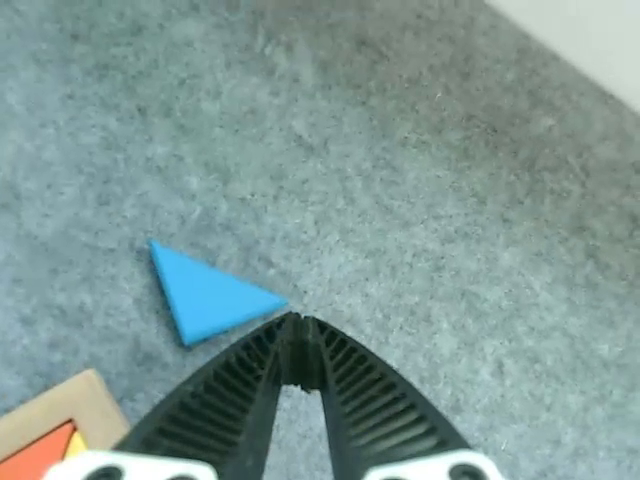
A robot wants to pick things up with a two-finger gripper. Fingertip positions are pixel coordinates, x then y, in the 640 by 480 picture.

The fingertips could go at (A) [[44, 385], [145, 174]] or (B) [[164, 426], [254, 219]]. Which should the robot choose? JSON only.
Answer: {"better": "B", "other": "misses"}

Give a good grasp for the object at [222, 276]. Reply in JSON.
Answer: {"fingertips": [[167, 381], [233, 245]]}

